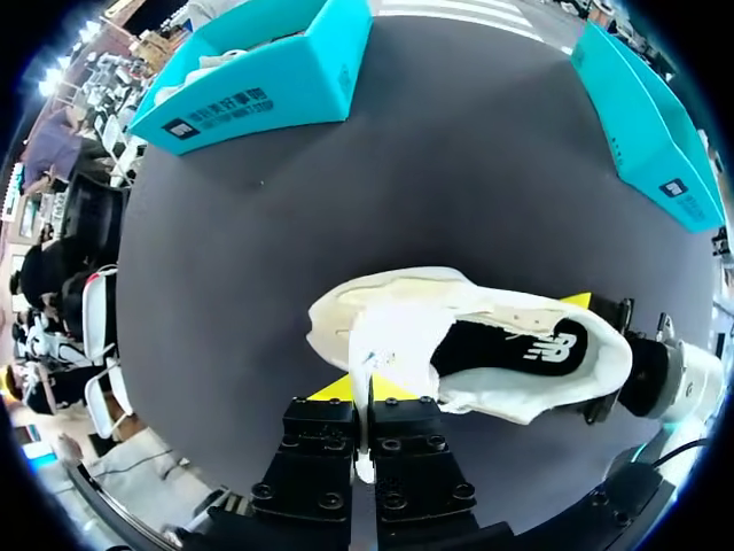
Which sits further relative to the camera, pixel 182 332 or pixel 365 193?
pixel 182 332

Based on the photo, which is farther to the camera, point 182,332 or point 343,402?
point 182,332

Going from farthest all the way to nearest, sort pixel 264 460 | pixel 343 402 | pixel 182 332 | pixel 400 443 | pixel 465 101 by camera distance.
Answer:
pixel 182 332 → pixel 264 460 → pixel 465 101 → pixel 343 402 → pixel 400 443

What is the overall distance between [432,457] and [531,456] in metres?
0.304

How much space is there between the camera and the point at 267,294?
27.1 cm

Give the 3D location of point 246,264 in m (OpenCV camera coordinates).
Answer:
(-0.149, -0.021, 0.278)

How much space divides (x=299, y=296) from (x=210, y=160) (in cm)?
28.4

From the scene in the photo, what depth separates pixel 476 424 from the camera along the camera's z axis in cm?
22.0

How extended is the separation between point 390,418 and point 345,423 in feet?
0.051

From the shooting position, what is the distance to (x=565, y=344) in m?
0.167

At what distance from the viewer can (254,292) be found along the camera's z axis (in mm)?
275

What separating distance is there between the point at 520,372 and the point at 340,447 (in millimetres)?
185

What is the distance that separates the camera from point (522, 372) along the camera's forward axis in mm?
174

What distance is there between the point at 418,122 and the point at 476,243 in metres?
0.161

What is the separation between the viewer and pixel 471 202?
0.229 metres

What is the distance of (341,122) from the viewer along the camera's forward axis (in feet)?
0.850

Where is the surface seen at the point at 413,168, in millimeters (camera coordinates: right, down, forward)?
(53, -124, 241)

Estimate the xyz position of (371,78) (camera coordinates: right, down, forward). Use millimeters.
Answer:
(9, -285, 253)

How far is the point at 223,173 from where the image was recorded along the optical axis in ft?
0.963

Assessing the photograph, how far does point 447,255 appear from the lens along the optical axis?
0.764 ft

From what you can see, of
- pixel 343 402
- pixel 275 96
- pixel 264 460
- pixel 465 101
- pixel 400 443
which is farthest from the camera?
pixel 264 460

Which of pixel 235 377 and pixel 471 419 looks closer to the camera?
pixel 471 419

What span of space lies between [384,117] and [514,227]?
199mm
